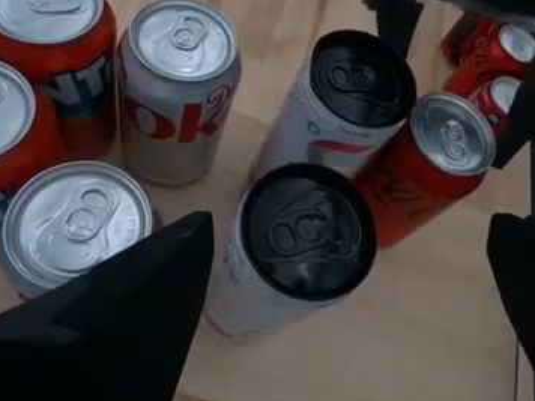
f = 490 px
When handing tools across in bottom-to-top image order, which of the black-topped can at (296,262) or the red can at (430,165) passes over first?
The black-topped can

To stop the black-topped can at (296,262) from being pushed sideways into the red can at (430,165), which side of the black-topped can at (296,262) should a stopper go on, right or left, as the camera sees it?
Right

Should the camera swing left or right to bring the red can at (430,165) toward the centre of the view?
Right

After turning the printed photo 360 degrees, which side of the silver can at (83,214) is the black-topped can at (296,262) on, right or left?
Right

Would the horizontal pixel coordinate of the centre be smaller than that of the silver can at (83,214)?
No

